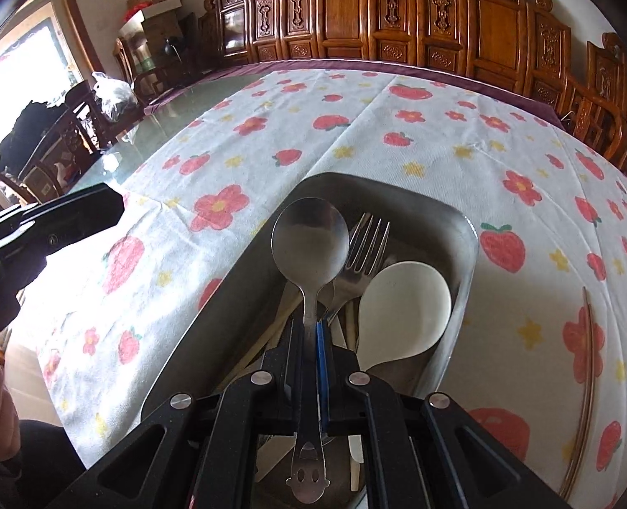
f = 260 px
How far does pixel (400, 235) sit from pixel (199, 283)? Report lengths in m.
0.166m
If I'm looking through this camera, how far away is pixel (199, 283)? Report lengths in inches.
8.0in
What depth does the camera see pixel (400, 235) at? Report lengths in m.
0.181m
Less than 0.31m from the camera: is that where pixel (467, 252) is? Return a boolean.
true
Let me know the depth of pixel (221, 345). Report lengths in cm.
14.6cm
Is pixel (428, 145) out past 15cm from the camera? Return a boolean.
true
